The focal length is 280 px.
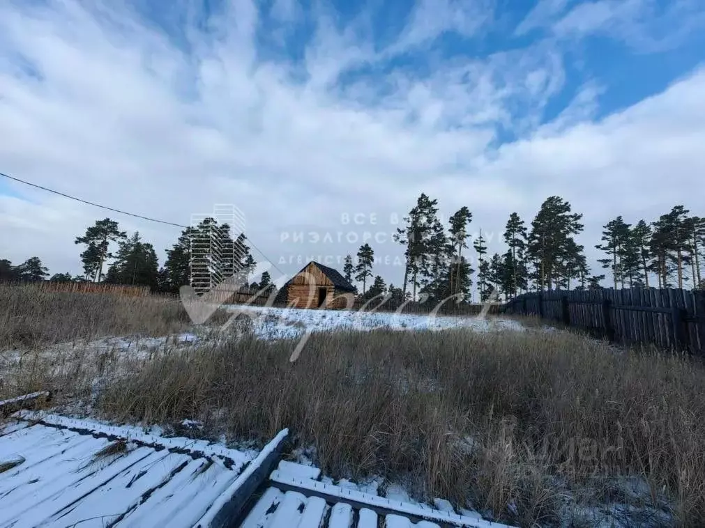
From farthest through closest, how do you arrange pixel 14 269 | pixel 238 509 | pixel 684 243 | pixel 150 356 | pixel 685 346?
pixel 14 269 > pixel 684 243 > pixel 685 346 > pixel 150 356 > pixel 238 509

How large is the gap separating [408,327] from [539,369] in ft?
21.3

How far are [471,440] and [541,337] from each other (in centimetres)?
580

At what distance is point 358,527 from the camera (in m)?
1.59

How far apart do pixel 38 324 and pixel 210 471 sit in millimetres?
6685

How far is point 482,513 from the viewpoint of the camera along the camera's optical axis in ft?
5.85

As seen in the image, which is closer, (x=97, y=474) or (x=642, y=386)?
(x=97, y=474)

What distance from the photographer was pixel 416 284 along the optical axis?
33.4m

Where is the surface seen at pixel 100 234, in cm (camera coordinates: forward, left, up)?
(4094, 3662, 431)

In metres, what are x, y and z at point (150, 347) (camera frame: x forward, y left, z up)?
(5.24, 3.75, -1.56)

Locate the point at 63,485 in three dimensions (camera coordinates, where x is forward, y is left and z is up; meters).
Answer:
(1.80, 1.84, -1.41)

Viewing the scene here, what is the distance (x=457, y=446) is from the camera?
2.31m

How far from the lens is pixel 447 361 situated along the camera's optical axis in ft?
14.4

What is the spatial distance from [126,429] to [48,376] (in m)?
1.93

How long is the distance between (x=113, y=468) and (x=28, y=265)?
6384cm

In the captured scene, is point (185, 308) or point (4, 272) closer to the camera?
point (185, 308)

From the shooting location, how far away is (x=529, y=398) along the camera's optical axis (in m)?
3.17

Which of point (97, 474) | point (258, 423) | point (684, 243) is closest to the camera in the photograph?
point (97, 474)

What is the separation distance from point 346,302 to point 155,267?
31021 millimetres

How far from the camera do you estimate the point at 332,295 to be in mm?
25250

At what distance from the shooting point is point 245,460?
209cm

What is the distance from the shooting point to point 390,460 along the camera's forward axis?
219 cm

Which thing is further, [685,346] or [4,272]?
[4,272]
